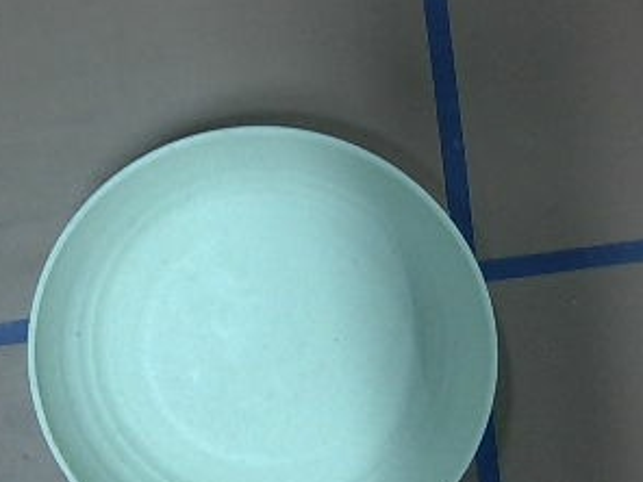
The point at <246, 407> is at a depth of 45.6 centimeters.
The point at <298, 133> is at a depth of 41.4 centimeters.
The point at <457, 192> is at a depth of 44.3 centimeters.
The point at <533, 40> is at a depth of 43.2 centimeters.
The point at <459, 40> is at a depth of 43.2 centimeters.
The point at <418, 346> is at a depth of 44.7 centimeters.
